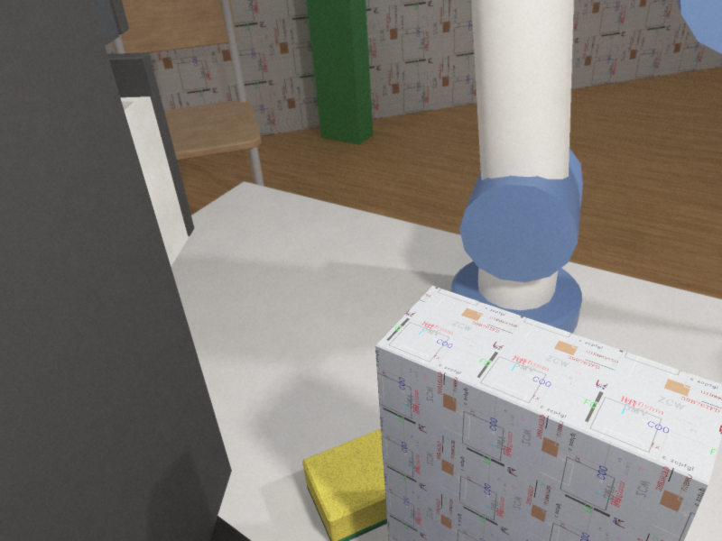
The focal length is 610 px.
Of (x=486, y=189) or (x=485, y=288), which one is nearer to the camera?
(x=486, y=189)

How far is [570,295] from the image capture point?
0.630 metres

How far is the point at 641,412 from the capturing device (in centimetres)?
26.1

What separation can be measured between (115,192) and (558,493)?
0.271m

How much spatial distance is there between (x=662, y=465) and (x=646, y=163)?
8.907 ft

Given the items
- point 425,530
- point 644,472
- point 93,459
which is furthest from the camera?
point 425,530

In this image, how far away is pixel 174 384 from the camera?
15.88 inches

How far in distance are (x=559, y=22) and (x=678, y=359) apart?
34.4 centimetres

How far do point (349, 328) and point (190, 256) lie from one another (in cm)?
26.7

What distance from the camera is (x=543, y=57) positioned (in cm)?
47.6

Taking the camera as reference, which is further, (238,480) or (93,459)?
(238,480)

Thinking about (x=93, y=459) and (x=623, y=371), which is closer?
(x=623, y=371)

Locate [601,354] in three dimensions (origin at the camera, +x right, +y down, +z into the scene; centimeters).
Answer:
(11.5, 4.0, 29.1)

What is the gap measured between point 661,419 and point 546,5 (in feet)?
1.079

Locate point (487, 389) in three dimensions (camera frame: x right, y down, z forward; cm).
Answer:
(5.8, 5.4, 27.8)

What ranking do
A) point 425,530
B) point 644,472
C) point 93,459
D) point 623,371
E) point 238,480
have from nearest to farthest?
point 644,472 < point 623,371 < point 93,459 < point 425,530 < point 238,480

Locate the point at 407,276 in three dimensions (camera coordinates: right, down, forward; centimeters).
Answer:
(5.6, 0.7, 73.5)

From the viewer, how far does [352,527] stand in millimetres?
453

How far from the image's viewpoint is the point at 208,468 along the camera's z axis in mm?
464

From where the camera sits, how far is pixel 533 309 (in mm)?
615

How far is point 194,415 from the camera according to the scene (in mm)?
437

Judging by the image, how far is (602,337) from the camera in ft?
2.053

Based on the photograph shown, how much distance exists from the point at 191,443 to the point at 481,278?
1.103 ft
